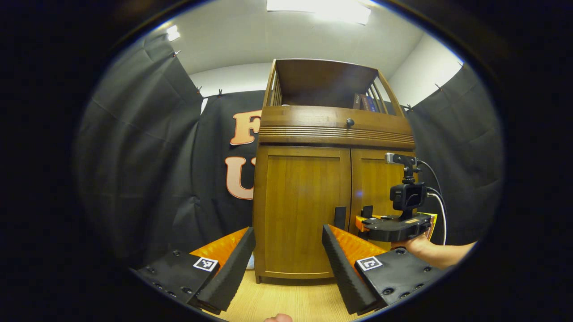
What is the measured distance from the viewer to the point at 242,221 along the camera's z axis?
0.91m

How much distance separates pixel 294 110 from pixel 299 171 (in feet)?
0.79

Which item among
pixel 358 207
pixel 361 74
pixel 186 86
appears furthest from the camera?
pixel 186 86

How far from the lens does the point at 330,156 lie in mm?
422

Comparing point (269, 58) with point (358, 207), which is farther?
point (269, 58)

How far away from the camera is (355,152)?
418mm

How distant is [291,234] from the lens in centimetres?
38.7

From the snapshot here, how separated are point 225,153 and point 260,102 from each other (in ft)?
1.79

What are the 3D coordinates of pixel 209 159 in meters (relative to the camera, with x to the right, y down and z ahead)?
(-0.591, -0.036, 1.001)

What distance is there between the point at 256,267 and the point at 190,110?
126.8 cm

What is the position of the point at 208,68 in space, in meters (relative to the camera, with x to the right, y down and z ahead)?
(-1.553, -2.182, 1.921)

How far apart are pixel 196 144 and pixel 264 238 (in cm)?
97.5

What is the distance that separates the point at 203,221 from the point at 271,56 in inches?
109.05

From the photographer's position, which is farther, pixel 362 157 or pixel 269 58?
pixel 269 58

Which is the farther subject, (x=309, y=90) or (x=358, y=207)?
(x=309, y=90)

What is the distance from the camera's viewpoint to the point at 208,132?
40.83 inches

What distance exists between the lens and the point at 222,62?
1836 mm

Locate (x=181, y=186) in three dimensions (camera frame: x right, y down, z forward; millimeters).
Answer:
(-725, 176, 792)

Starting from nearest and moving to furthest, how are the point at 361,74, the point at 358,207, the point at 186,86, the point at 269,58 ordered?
the point at 358,207 → the point at 361,74 → the point at 186,86 → the point at 269,58

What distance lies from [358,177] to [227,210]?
91.0cm

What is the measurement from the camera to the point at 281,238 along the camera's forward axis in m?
0.39

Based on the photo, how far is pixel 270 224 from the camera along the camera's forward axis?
395 millimetres

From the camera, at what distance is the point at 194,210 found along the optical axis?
2.746ft
